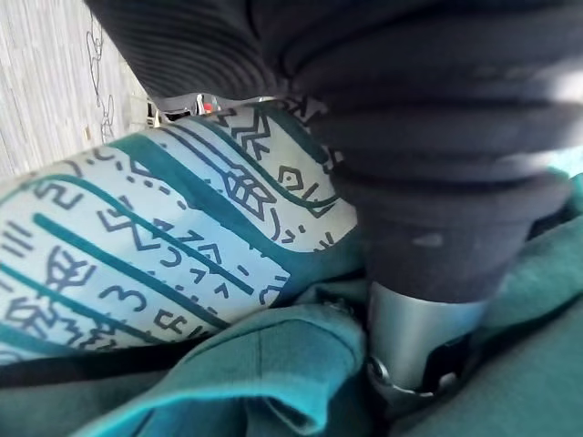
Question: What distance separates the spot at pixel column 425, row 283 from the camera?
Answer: about 6.1 cm

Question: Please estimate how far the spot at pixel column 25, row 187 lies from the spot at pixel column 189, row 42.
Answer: about 5.6 cm

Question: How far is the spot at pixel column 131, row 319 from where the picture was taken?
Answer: about 6.4 cm

